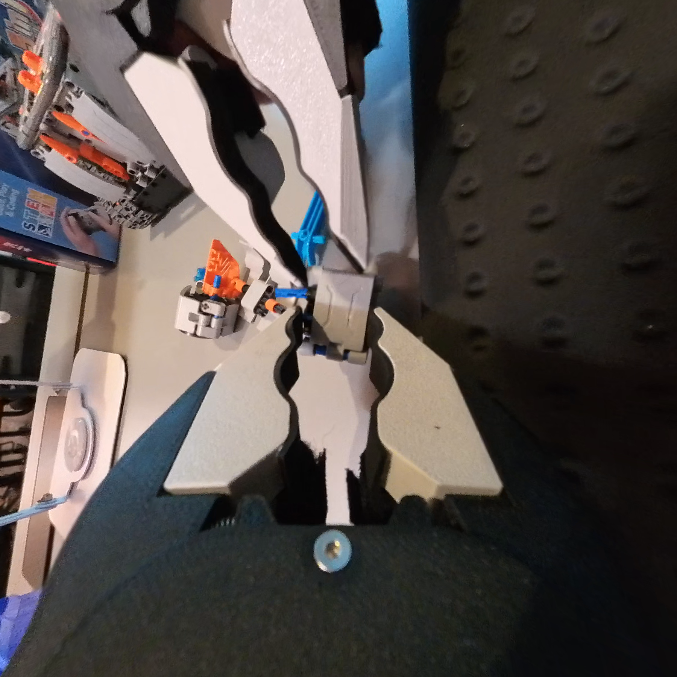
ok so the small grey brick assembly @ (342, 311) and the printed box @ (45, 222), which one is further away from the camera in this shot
The printed box.

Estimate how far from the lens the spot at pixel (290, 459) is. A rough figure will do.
About 0.07 metres.

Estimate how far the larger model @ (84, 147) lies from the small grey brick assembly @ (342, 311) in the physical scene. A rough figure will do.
About 0.28 metres.

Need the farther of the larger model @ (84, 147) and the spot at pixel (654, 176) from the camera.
The larger model @ (84, 147).

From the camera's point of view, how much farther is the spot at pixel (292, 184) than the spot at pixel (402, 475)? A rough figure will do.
About 0.16 metres.

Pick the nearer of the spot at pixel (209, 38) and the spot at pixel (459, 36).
The spot at pixel (209, 38).

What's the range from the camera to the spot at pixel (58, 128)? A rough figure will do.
About 0.24 metres.

